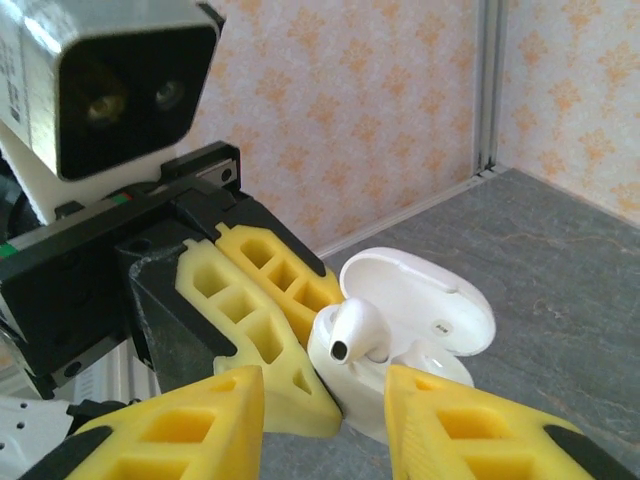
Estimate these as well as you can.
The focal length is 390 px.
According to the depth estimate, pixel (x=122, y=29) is 7.6 centimeters from the camera.
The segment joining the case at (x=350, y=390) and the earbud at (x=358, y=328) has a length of 2.0 centimeters.
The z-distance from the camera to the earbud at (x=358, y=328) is 9.3 centimeters.
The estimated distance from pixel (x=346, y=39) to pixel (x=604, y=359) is 55.6 centimeters.
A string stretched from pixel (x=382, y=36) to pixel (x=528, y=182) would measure 38.1 centimeters.
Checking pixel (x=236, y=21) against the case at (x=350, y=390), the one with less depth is the case at (x=350, y=390).
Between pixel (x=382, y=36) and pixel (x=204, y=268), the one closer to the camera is pixel (x=204, y=268).
